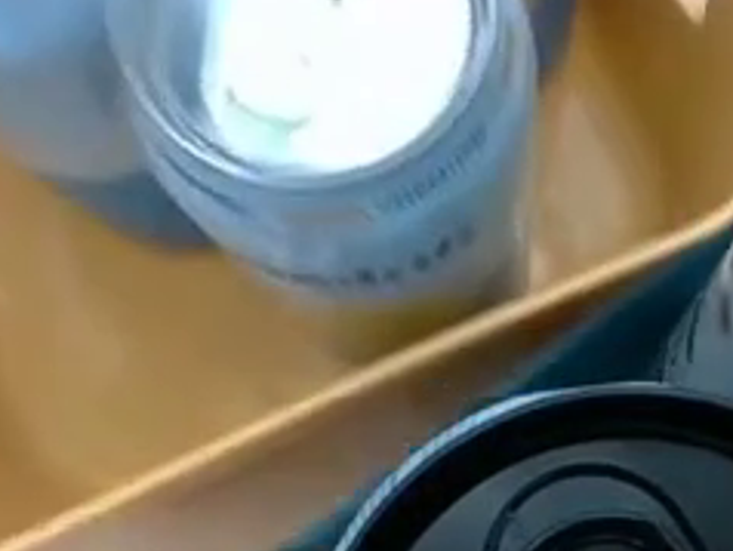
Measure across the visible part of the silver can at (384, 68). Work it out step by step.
Physical span ≈ 6.1 cm
Edges: (154, 170), (522, 7)
Span in the image = √((522 - 154)² + (170 - 7)²) = 402 px
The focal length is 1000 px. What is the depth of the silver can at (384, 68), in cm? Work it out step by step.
Depth = focal length × physical span / span in the image = 1000 × 6.1 / 402 = 15.2 cm
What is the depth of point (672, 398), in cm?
8.5
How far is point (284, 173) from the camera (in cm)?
14.3
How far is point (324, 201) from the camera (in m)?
0.144
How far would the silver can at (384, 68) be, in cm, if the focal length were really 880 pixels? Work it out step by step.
Depth = focal length × physical span / span in the image = 880 × 6.1 / 402 = 13.4 cm
